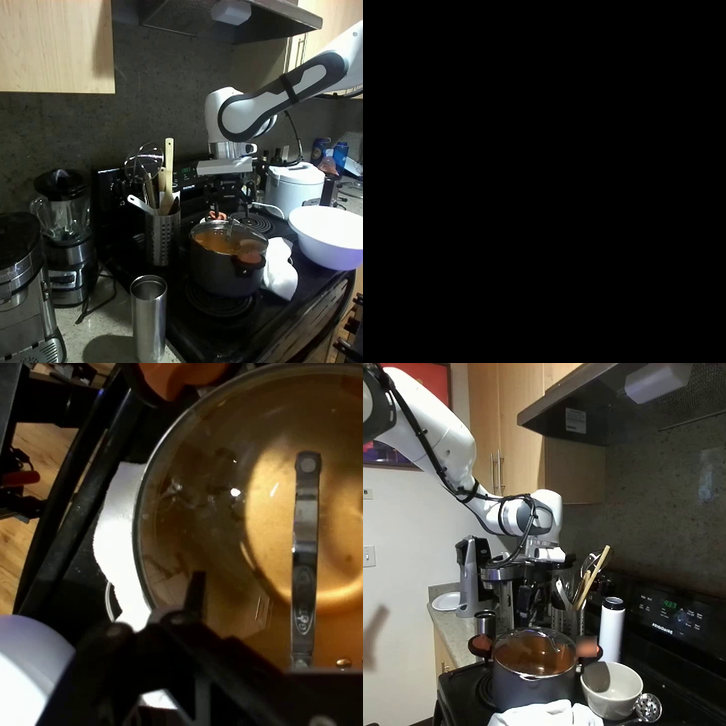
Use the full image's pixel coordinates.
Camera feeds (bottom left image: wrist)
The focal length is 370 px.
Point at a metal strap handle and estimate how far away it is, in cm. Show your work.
Location: (305, 539)
Edges: (292, 559), (317, 560)
Size in the image = sqrt((317 - 292)^2 + (560 - 559)^2) = 25 px
Physical size ≈ 1.1 cm
Depth = focal length * physical size / size in the image = 370 * 1.1 / 25 = 16.3 cm
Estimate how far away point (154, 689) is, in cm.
11.8
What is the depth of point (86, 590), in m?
0.435
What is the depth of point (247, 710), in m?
0.080
